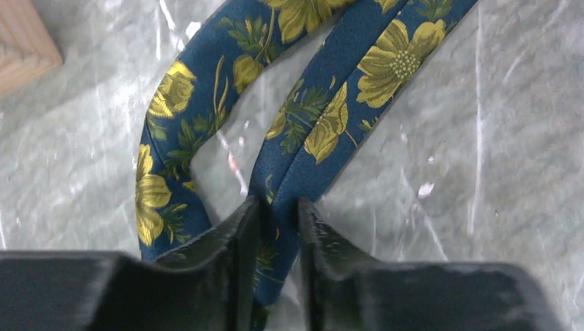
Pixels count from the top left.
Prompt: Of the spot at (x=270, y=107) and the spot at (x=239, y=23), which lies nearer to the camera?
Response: spot at (x=239, y=23)

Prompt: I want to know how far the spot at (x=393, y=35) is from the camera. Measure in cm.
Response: 13.4

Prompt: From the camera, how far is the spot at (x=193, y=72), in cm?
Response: 13.2

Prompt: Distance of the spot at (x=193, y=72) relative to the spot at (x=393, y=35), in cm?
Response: 9.2

